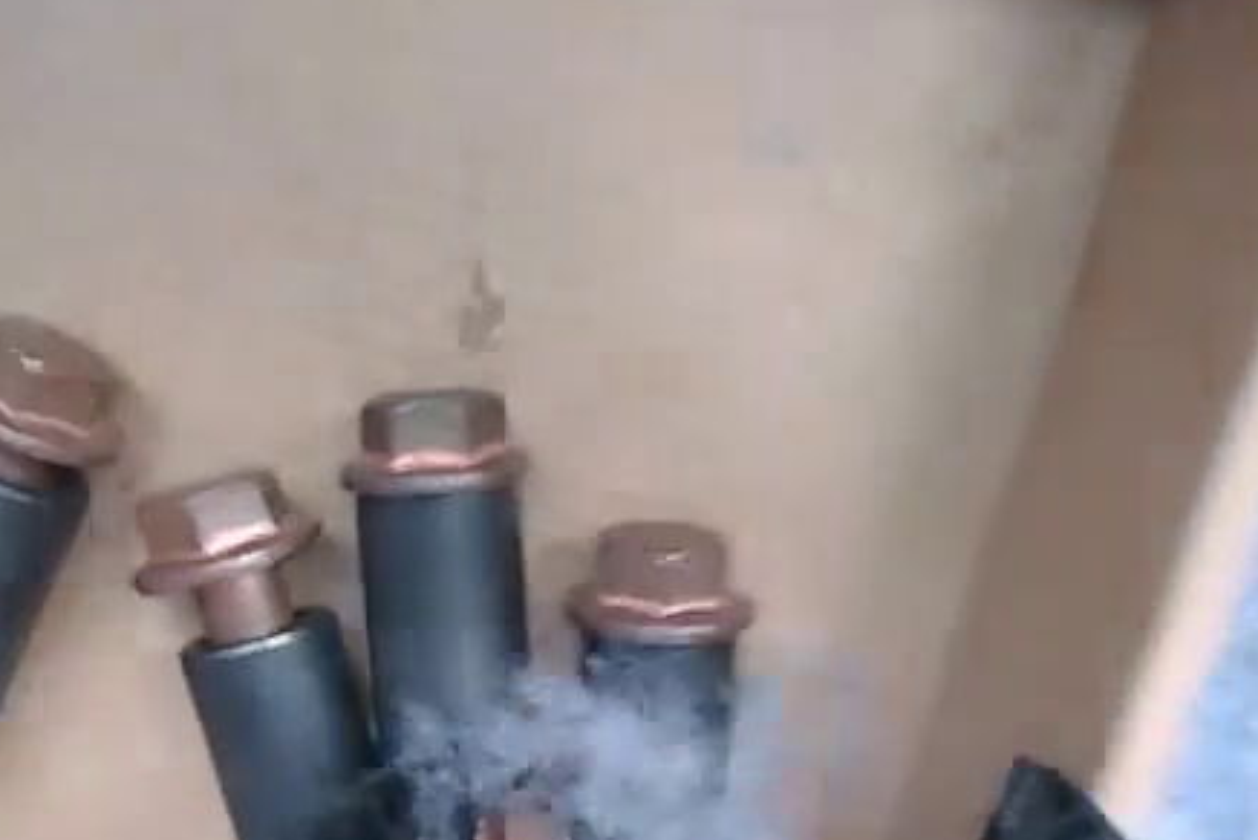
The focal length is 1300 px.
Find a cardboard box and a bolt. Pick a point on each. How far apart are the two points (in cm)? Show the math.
Cardboard box: pixel (887, 217), depth: about 14.5 cm
Bolt: pixel (220, 538), depth: about 13.9 cm
Difference in the image plane: about 8.1 cm
Depth difference = 14.5 - 13.9 = 0.6 cm
Total distance = sqrt(difference in the image plane^2 + depth difference^2) = sqrt(8.1^2 + 0.6^2) = 8.1 cm
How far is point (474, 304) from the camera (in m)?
0.15
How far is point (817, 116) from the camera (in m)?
0.14
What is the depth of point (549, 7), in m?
0.14
